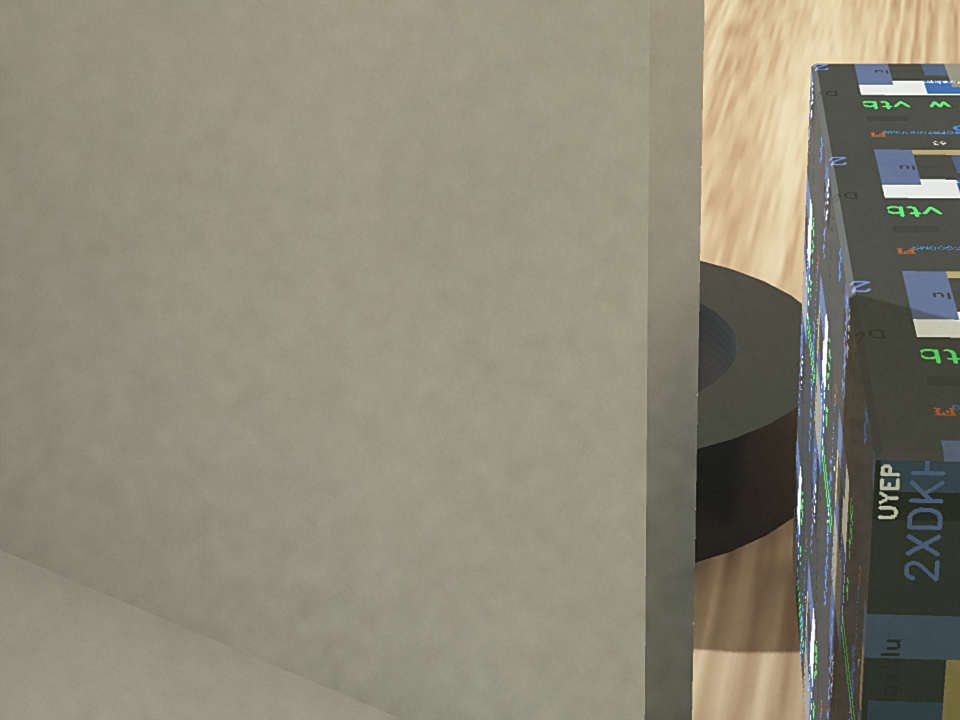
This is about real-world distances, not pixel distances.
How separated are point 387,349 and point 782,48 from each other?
1.477 feet

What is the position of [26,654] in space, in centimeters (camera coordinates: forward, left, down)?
(36.1, 7.6, 4.9)

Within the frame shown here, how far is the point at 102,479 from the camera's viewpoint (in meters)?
0.368

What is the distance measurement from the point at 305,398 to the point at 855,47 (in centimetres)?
44.9

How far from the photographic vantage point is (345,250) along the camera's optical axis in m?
0.313

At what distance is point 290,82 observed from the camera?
12.15 inches

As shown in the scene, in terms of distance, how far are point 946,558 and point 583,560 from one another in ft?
0.252

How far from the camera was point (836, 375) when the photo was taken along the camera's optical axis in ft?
0.972

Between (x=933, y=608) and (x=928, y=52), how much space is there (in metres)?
0.515

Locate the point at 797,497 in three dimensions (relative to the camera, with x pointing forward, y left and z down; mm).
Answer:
(395, -58, 25)

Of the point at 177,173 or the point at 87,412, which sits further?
the point at 87,412

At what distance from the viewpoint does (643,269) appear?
280mm

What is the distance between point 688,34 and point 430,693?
0.116 m

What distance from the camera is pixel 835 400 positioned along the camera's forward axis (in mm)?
297

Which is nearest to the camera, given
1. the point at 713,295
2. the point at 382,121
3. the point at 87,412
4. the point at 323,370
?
the point at 382,121

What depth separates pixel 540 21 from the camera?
0.909 feet

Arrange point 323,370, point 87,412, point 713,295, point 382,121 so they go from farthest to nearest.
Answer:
point 713,295 > point 87,412 > point 323,370 > point 382,121

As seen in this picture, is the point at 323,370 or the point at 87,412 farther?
the point at 87,412

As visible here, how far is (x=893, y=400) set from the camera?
9.64 inches

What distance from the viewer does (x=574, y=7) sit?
27.3 centimetres

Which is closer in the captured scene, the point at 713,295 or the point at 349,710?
the point at 349,710

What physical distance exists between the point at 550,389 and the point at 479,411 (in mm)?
14

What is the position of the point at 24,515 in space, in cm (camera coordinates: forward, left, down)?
(38.6, 8.1, 2.8)
